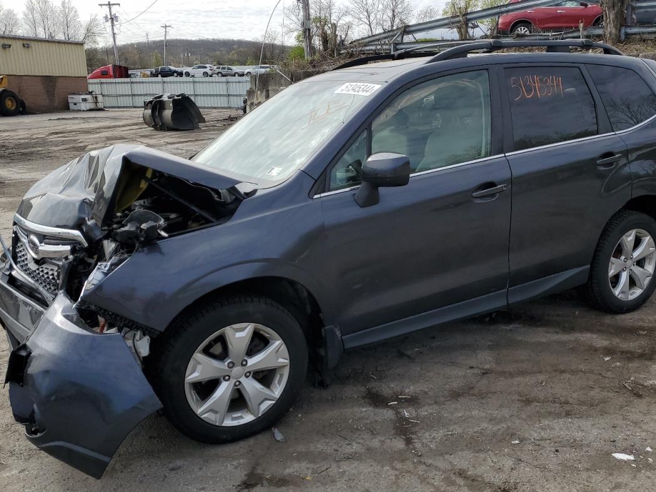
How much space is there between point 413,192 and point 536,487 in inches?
62.8

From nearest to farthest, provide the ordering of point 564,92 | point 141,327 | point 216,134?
point 141,327
point 564,92
point 216,134

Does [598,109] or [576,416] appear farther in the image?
[598,109]

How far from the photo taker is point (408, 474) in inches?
113

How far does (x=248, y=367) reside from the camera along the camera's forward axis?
308 centimetres

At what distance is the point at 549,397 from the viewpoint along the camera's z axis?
138 inches

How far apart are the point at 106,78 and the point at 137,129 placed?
2896cm

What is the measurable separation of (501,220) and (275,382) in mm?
1626

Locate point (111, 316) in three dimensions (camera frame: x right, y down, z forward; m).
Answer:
(-0.95, 0.31, 2.84)

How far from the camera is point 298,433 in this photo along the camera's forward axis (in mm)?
3258

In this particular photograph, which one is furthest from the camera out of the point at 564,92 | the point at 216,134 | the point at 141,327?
the point at 216,134

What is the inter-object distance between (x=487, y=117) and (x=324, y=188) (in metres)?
1.19

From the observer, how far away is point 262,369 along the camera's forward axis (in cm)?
312

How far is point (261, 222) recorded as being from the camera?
313 cm

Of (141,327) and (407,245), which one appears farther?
(407,245)

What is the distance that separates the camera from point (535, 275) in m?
4.04

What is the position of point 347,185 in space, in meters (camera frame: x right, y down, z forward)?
(0.10, -0.32, 3.39)

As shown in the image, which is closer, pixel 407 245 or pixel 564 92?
pixel 407 245

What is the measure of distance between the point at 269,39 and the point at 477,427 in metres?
18.3

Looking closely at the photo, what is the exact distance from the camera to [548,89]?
4078mm

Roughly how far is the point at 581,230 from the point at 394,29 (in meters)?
17.9

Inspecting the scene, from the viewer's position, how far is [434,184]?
11.7 ft

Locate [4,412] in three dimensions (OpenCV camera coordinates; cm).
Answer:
(-178, 92, 356)
